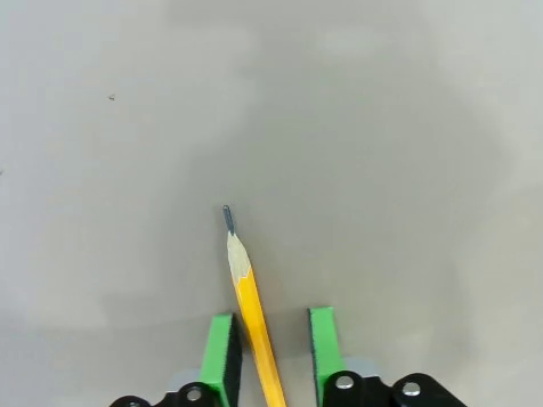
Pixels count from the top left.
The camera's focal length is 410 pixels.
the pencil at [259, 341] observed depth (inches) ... 6.0
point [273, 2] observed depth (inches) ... 4.7
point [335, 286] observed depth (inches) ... 5.9
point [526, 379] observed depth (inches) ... 6.5
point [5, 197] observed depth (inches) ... 5.6
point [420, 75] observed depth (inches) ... 5.0
